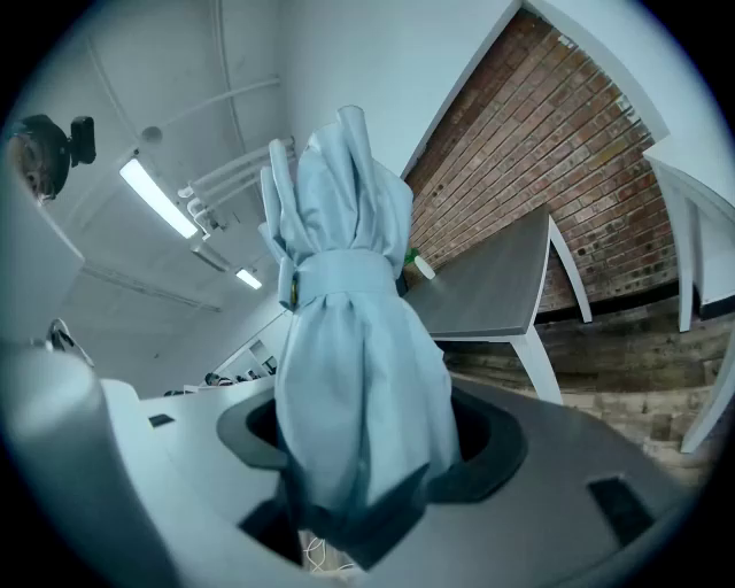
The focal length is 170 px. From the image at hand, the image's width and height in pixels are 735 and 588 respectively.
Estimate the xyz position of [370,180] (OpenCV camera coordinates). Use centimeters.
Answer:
(0.1, -6.9, 9.9)

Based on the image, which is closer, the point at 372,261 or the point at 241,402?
the point at 241,402

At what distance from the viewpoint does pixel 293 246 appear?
0.099 m

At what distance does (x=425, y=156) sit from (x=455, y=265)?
739 mm

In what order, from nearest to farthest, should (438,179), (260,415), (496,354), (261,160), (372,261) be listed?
(260,415)
(372,261)
(438,179)
(496,354)
(261,160)

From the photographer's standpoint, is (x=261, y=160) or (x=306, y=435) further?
(x=261, y=160)

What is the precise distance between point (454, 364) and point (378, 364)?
5.873 feet

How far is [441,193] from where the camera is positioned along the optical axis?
1.023 meters

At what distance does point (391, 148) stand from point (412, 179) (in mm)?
281

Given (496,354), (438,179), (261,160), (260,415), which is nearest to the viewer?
(260,415)

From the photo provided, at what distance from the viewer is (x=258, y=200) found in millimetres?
2286

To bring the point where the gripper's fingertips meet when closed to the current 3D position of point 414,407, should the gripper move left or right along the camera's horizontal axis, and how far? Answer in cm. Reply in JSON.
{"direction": "right", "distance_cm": 2.8}

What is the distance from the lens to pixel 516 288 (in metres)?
0.385

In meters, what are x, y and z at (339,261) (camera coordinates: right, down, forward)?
(-0.016, -0.016, 0.096)

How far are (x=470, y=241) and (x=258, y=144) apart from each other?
2.431 m

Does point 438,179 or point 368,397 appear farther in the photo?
point 438,179

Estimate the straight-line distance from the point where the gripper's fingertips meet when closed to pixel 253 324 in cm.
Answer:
522.3

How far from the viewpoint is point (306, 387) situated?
2.85 inches

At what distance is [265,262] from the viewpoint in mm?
3653

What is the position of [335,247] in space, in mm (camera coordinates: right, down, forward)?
(-19, -25, 99)

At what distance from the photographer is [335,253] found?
0.098m

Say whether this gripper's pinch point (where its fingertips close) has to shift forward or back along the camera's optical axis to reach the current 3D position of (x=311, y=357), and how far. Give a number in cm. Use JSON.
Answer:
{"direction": "back", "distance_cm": 2.6}

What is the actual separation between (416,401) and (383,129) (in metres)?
1.302

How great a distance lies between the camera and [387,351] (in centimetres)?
8.2

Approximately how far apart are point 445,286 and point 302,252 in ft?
3.021

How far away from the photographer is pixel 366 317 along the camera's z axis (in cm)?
8.9

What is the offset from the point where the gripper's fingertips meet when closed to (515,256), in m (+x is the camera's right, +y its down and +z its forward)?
(0.538, -0.174, 0.405)
